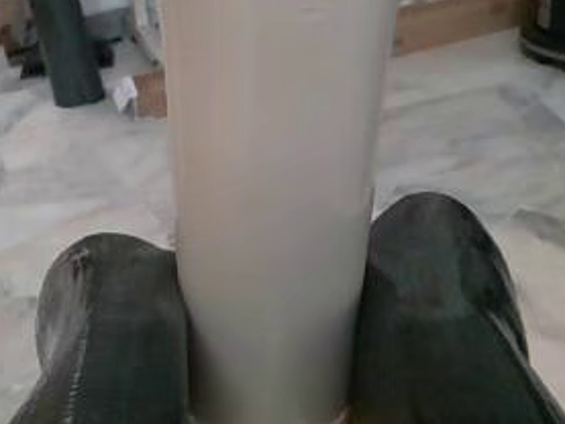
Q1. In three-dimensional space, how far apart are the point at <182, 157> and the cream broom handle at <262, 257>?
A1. approx 0.5 inches

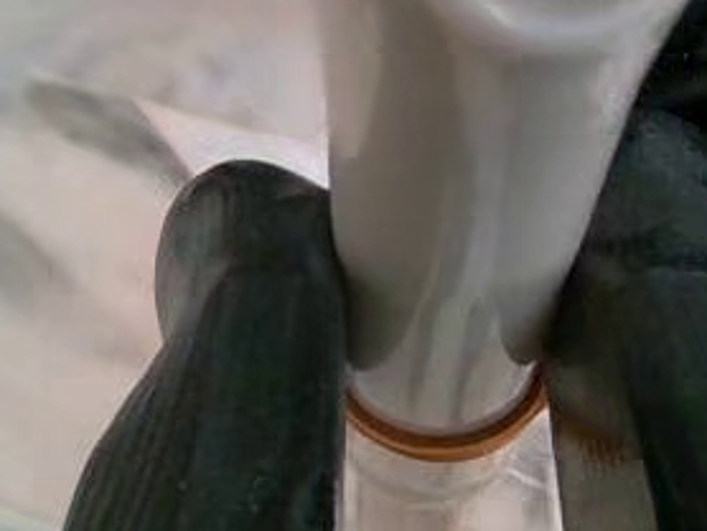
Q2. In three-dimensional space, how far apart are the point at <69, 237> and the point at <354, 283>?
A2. approx 36.2 inches

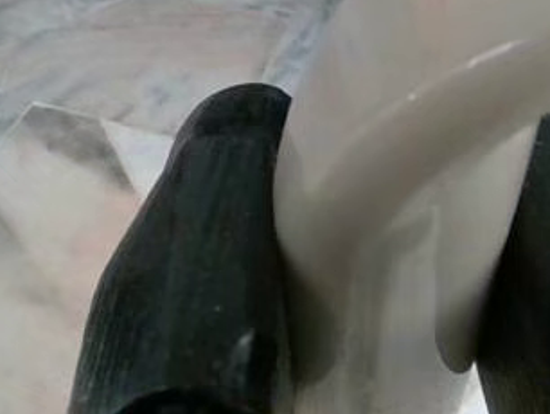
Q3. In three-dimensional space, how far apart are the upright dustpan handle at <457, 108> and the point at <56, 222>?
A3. approx 37.5 inches

